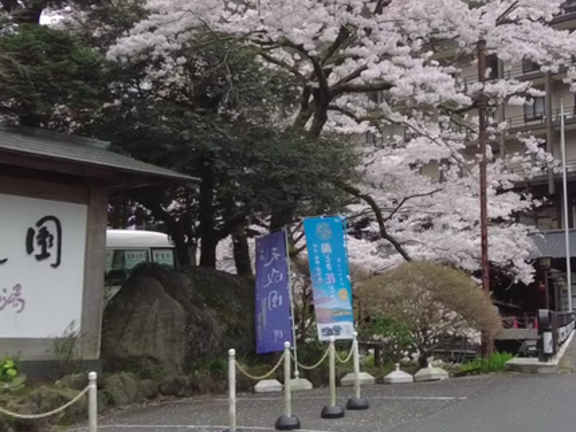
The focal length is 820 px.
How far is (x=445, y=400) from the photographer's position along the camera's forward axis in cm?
1178

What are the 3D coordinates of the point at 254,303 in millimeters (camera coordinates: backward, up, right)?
(-15244, -1639, -628)

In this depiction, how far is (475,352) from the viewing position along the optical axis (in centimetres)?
1880

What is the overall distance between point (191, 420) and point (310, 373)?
4.24 meters

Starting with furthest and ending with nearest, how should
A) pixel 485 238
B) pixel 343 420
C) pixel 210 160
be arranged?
pixel 485 238
pixel 210 160
pixel 343 420

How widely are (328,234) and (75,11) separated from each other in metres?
6.70

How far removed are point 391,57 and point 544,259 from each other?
8.75m

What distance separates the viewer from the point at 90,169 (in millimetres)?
12430

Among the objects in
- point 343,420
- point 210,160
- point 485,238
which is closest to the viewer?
point 343,420

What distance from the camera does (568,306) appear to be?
113 ft

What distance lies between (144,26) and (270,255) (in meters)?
4.85

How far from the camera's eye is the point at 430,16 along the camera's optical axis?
15.7 m

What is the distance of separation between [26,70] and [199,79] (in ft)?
12.0

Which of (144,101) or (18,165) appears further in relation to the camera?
(144,101)

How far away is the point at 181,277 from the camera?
46.8 feet

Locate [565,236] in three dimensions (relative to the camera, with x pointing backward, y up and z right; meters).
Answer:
(-37.61, -0.95, 12.65)

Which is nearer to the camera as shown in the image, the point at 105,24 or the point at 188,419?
the point at 188,419

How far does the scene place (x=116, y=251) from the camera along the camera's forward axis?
22.5m

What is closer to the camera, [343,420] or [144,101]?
[343,420]

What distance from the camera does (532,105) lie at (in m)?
42.4

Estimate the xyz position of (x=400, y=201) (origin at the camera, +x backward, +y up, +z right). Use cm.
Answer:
(-2036, 35, 279)

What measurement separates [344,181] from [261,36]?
3.38 metres

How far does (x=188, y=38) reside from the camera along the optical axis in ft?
50.0
